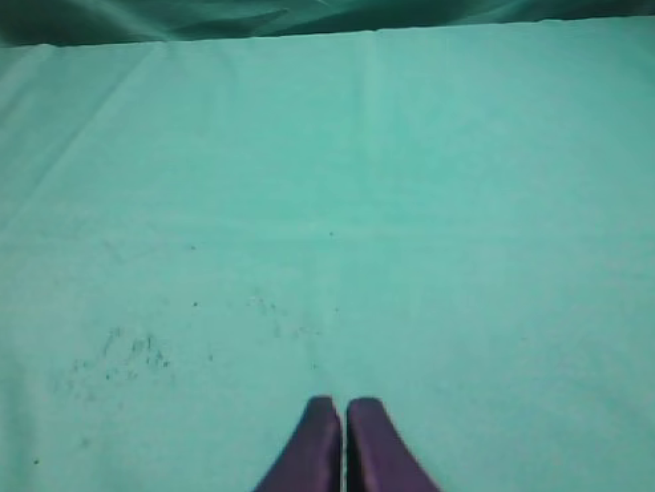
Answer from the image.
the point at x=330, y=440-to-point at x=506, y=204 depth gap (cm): 30.3
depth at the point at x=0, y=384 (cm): 32.3
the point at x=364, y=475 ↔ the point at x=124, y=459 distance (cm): 22.2
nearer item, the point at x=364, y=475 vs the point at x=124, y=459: point at x=364, y=475
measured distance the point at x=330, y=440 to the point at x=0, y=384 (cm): 28.0
